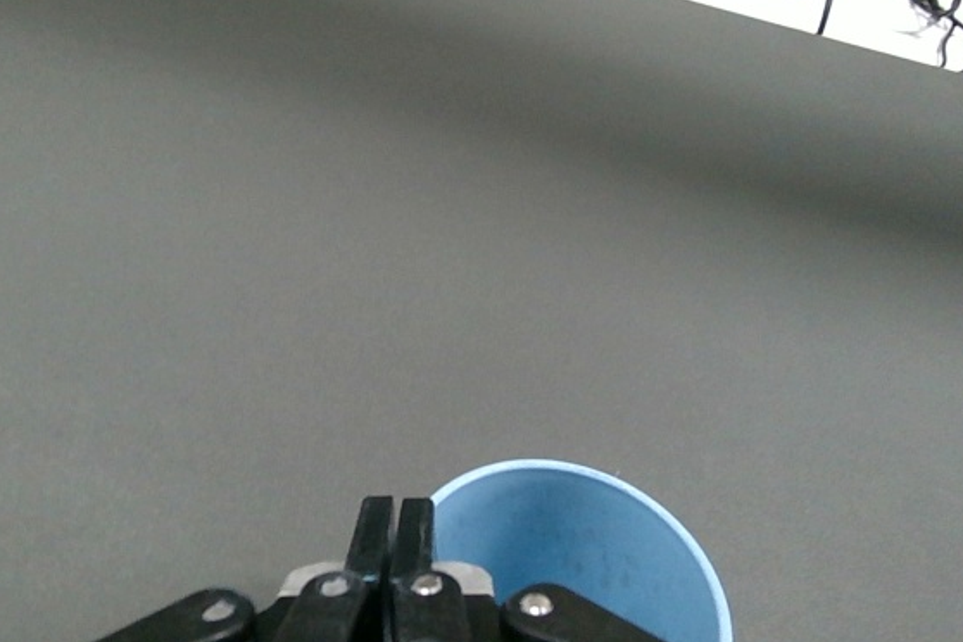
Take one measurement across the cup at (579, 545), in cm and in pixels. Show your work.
Real size ≈ 7.2 cm
Endpoints: (433, 499), (724, 592)
Apparent size = √((724 − 433)² + (592 − 499)²) = 305 px
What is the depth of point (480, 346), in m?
0.317
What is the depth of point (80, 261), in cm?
29.7
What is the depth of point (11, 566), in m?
0.231
